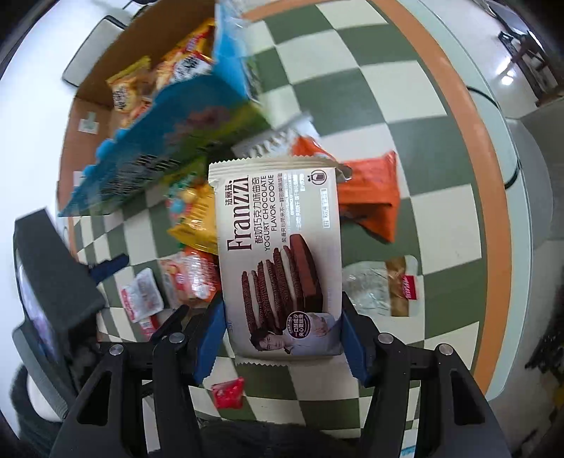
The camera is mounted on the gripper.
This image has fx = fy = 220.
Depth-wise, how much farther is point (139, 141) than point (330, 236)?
Around 4.6 centimetres
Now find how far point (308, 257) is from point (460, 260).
Around 15.0 centimetres
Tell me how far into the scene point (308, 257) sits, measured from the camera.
Around 9.9 centimetres
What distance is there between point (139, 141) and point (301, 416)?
Around 34.4 centimetres
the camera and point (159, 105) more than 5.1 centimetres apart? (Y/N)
Y
